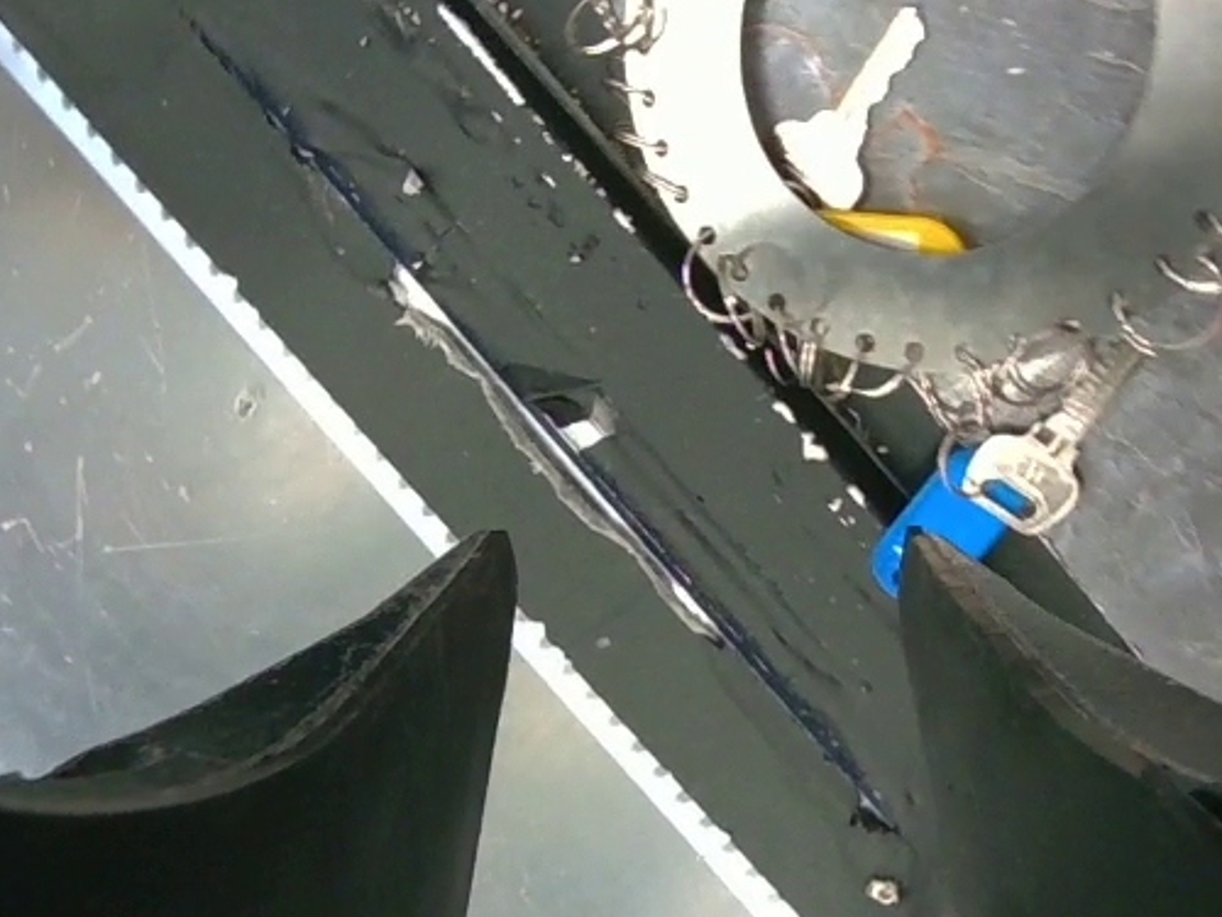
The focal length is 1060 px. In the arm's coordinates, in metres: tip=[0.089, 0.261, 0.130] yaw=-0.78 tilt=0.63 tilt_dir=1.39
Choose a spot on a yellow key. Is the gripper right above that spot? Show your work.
Yellow key: at (900, 231)
Going straight down, the gripper lands at: (885, 345)
Error right in the image ≈ 0.002 m
Error up in the image ≈ 0.025 m
Image right, in the arm's axes = (cos(yaw), sin(yaw)) = (cos(-0.78), sin(-0.78)) = (0.711, -0.703)
Image up, in the arm's axes = (-sin(yaw), cos(yaw)) = (0.703, 0.711)
Move = error right × image right + error up × image up = 0.002 × (0.711, -0.703) + 0.025 × (0.703, 0.711) = (0.019, 0.016) m
New position = tip + move = (0.089, 0.261) + (0.019, 0.016) = (0.108, 0.277) m
Distance to move = √(0.019² + 0.016²) = 0.025 m
Lined up (within 0.02 m)? 0.025 ≥ 0.02, so no
